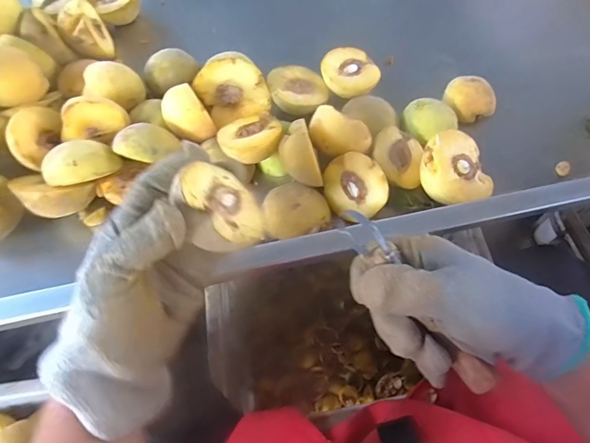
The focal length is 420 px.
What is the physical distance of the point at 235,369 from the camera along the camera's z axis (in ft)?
1.79

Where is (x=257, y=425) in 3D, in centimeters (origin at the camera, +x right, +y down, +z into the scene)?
(-3.1, 18.5, 39.3)

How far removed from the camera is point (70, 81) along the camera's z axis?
500 mm

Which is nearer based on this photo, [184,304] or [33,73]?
[184,304]

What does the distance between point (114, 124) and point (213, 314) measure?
0.24 metres

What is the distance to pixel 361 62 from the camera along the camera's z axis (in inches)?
18.72

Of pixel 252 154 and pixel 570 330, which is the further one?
pixel 252 154

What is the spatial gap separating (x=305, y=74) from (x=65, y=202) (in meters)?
0.27

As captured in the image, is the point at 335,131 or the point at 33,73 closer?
the point at 335,131

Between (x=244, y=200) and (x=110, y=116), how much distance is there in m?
0.23

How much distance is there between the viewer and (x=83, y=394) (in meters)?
0.25

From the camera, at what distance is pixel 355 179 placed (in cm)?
39.8

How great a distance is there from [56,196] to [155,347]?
20.1 cm

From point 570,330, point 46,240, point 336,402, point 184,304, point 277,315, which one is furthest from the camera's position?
point 277,315

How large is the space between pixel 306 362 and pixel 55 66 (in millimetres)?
535

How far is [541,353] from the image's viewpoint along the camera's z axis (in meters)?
0.24

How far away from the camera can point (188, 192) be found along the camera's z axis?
0.815 feet

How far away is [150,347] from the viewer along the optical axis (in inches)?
10.54

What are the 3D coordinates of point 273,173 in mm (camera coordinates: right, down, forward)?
(-20, -52, 447)

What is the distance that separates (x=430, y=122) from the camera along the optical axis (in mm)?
435

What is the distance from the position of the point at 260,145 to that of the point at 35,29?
0.30 metres

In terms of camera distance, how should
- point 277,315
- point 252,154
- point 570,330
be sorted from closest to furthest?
1. point 570,330
2. point 252,154
3. point 277,315

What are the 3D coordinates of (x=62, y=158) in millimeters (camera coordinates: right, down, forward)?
(-204, -57, 395)
